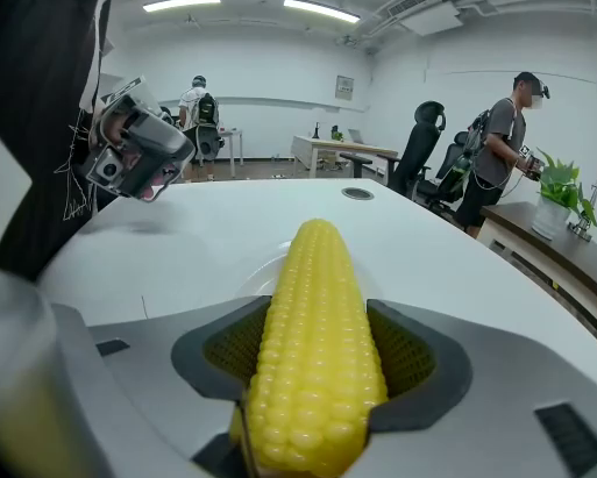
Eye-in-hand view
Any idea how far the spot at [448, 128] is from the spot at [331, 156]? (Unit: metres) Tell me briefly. Roughly 2.49 m.
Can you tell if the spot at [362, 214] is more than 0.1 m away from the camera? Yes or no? Yes
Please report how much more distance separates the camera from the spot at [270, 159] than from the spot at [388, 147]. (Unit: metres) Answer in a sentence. My estimate is 0.94 m.
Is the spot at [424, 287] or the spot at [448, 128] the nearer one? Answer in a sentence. The spot at [424, 287] is nearer.
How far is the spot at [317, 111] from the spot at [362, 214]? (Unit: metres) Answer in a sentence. I get 4.35 m.
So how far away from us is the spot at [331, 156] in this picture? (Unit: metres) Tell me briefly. Around 3.73 m.
